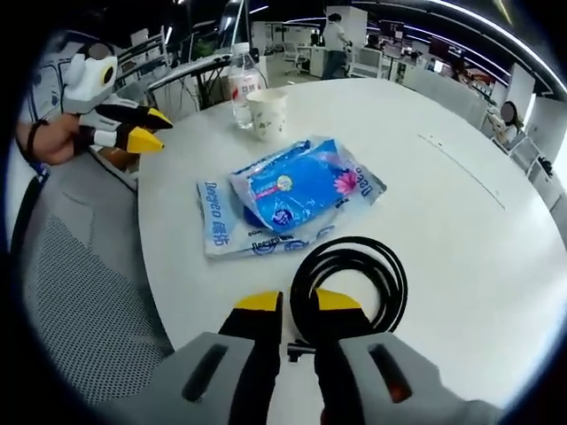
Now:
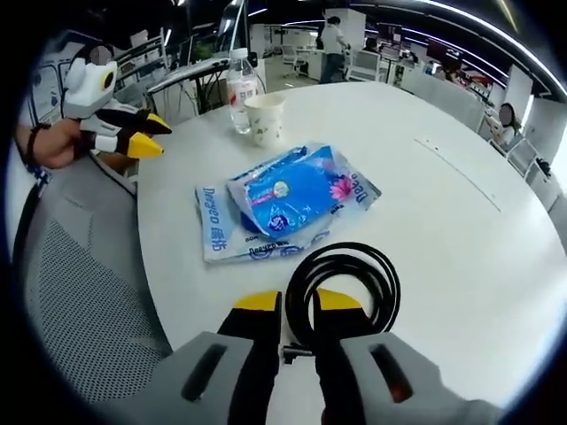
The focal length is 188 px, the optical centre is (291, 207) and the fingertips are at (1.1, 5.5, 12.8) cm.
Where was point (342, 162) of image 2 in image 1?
[347, 156]
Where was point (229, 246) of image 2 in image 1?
[232, 241]
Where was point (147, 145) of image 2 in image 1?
[147, 140]
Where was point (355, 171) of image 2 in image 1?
[360, 165]
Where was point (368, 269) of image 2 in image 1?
[374, 264]
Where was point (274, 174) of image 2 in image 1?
[277, 168]
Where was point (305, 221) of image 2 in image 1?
[309, 215]
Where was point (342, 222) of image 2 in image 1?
[347, 216]
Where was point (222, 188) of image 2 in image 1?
[224, 182]
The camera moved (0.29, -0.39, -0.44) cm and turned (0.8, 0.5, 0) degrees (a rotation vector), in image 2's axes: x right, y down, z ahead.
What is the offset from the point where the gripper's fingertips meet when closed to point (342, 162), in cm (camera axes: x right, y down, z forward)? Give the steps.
In image 1: (347, 156)
Lens distortion: small
Without the rotation = (347, 156) rotated by (-0.8, -0.5, 0) degrees = (345, 159)
Disparity in x = 345 - 342 = 3 px, too small to triangulate
Depth by eye ≈ 23.3 cm
Right of the camera ≈ 6.6 cm
Down from the camera ≈ -5.8 cm
From the fingertips = (right, down, depth) - fingertips = (6.6, -5.8, 23.3) - (1.1, 5.5, 12.8) = (5.5, -11.3, 10.5) cm
Between the fingers? no
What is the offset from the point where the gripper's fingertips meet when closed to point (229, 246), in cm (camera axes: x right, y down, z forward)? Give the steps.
In image 1: (232, 241)
Lens distortion: small
Without the rotation = (232, 241) rotated by (-0.8, -0.5, 0) degrees = (230, 244)
Disparity in y = 244 - 246 = -2 px, too small to triangulate
Depth by eye ≈ 18.4 cm
Right of the camera ≈ -6.4 cm
Down from the camera ≈ 4.1 cm
From the fingertips = (right, down, depth) - fingertips = (-6.4, 4.1, 18.4) - (1.1, 5.5, 12.8) = (-7.5, -1.4, 5.6) cm
Between the fingers? no
